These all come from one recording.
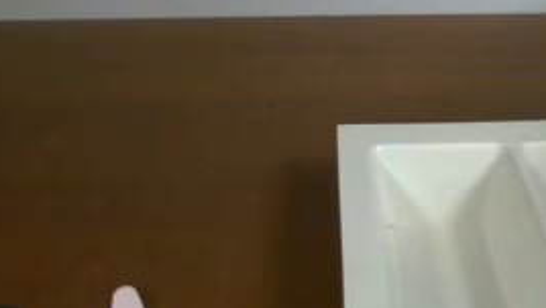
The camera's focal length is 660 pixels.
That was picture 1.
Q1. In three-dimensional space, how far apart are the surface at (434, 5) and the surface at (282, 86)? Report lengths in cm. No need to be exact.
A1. 19 cm

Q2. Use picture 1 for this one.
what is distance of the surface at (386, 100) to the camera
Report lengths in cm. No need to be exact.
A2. 48 cm

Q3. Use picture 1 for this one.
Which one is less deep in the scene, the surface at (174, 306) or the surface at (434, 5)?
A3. the surface at (174, 306)

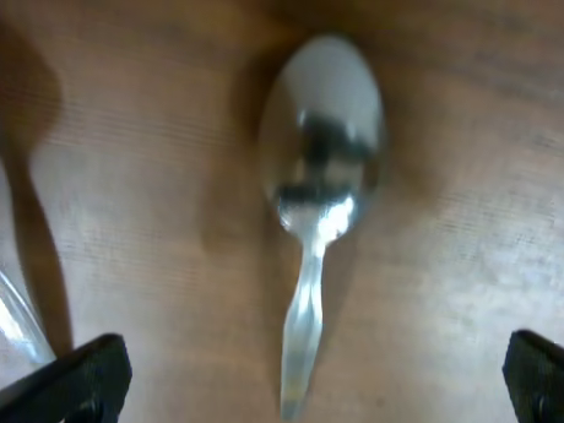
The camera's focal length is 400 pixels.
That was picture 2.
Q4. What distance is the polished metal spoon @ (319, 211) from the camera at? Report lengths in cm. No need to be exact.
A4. 8 cm

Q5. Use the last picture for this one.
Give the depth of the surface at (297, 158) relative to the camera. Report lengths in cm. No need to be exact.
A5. 8 cm

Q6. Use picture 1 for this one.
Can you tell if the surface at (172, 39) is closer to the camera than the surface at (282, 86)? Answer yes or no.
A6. no

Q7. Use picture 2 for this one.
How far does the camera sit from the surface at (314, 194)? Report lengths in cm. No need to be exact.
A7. 8 cm

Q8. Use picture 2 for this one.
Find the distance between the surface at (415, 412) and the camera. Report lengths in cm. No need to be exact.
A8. 15 cm

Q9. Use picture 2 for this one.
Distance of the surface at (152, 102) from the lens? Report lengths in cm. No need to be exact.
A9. 9 cm

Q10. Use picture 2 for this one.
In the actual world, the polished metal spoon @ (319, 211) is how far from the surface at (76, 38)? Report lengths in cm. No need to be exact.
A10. 6 cm

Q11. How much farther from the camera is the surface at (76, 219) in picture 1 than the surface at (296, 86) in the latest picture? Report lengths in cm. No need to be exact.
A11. 32 cm

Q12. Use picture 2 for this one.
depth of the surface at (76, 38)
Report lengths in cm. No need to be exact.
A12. 9 cm

